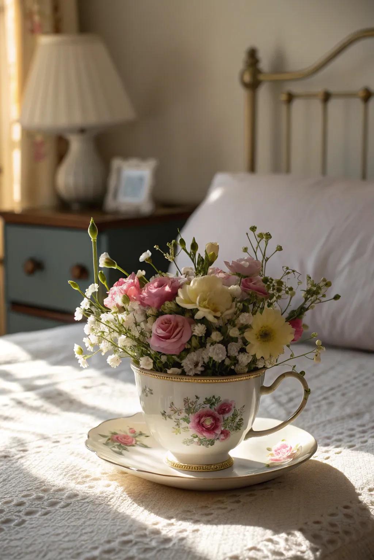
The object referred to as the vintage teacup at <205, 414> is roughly ninety-nine millimetres long.
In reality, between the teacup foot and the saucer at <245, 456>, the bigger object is the saucer.
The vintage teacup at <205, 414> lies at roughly six hundred sixty-eight millimetres from the camera.
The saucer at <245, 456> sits seven hundred ten millimetres from the camera.
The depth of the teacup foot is six hundred eighty-six millimetres.
